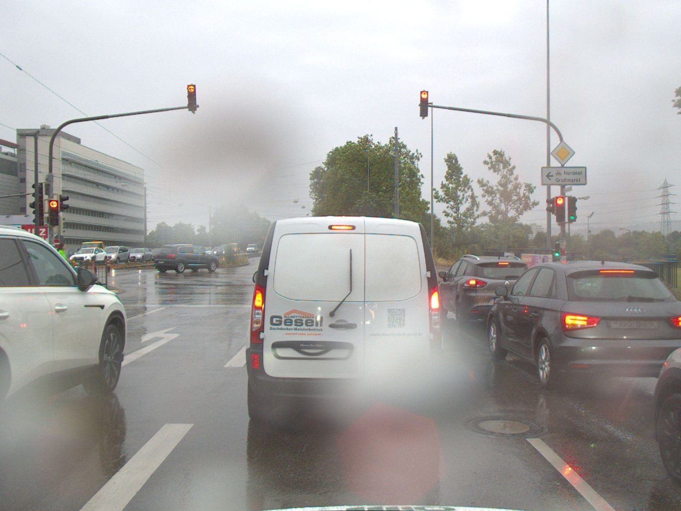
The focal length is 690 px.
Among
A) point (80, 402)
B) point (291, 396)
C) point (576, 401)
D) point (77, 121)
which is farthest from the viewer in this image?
point (77, 121)

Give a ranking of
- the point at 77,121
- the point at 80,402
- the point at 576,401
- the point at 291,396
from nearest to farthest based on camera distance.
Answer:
1. the point at 291,396
2. the point at 80,402
3. the point at 576,401
4. the point at 77,121

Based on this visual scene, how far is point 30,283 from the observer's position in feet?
18.3

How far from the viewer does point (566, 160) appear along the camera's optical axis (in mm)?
22947

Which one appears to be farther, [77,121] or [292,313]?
[77,121]

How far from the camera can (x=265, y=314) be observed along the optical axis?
19.1ft

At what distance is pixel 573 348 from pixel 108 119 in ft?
64.0

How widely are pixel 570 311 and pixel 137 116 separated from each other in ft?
60.9

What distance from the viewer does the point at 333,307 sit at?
577 centimetres

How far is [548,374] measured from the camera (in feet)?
25.1

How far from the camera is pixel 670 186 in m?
21.9

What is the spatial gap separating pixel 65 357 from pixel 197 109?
1776 centimetres

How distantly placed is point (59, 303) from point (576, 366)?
5072mm

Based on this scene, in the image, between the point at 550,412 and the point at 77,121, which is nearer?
the point at 550,412

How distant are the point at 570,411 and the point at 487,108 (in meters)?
17.4

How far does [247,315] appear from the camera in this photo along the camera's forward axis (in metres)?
5.77

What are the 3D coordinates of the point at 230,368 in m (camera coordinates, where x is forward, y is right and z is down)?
(5.58, -0.88, 0.87)

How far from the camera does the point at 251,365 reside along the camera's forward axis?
573 centimetres

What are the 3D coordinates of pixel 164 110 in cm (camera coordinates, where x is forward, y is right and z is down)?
(2298, -584, -458)

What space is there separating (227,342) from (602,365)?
13.1 feet

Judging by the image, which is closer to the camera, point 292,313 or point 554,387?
point 292,313

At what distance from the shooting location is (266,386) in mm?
5720

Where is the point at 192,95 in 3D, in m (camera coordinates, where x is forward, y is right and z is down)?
(22.67, -4.83, -5.01)
